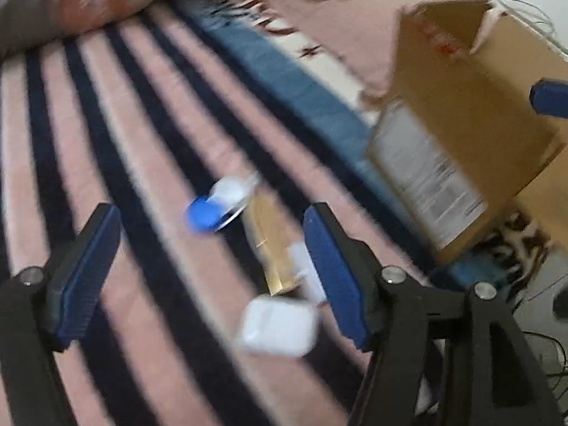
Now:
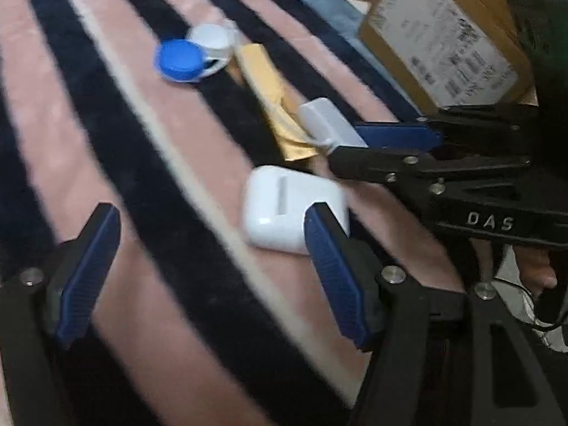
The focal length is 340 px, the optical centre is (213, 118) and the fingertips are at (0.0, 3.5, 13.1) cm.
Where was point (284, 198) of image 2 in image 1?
[267, 322]
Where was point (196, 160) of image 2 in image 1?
[212, 291]
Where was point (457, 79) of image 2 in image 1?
[440, 203]
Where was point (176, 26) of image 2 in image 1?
[206, 178]
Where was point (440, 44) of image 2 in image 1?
[424, 174]
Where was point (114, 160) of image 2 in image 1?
[159, 289]
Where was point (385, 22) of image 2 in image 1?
[385, 148]
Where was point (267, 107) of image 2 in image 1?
[265, 251]
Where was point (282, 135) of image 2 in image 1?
[274, 273]
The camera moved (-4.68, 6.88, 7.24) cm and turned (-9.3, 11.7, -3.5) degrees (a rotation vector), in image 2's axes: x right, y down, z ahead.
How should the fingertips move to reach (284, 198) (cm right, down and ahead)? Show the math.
Same point in image 1: (267, 322)
Lens distortion: large, but it mostly cancels out here
With the camera's turn undone = (267, 322) rotated by (9.3, -11.7, 3.5) degrees = (186, 252)
Parallax in x = 186 − 284 = -98 px
Pixels from centre = 186 − 213 = -27 px
Depth = (focal length × move right − pixels from centre × move ahead) ÷ parallax = (340 × (-4.68) − (-27) × 7.24) ÷ (-98) = (-1591.2 − (-195.48)) ÷ (-98) = -1395.72 ÷ (-98) = 14.2 cm
Right of the camera ≈ 3.1 cm
Down from the camera ≈ 3.5 cm
From the fingertips = (right, down, depth) − fingertips = (3.1, 3.5, 14.2) − (0.0, 3.5, 13.1) = (3.1, 0.0, 1.1) cm
Would the fingertips close on that exact spot? maybe
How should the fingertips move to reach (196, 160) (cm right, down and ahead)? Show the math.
Same point in image 1: (212, 291)
Lens distortion: too large to triangulate
Estimated depth ≈ 17.4 cm
Right of the camera = (x − centre x) × depth ÷ focal length = (196 − 213) × 17.4 ÷ 340 = -0.9 cm
Down from the camera = (y − centre y) × depth ÷ focal length = (160 − 118) × 17.4 ÷ 340 = 2.1 cm
From the fingertips = (right, down, depth) − fingertips = (-0.9, 2.1, 17.4) − (0.0, 3.5, 13.1) = (-0.9, -1.4, 4.3) cm
Would the fingertips close on that exact spot? no
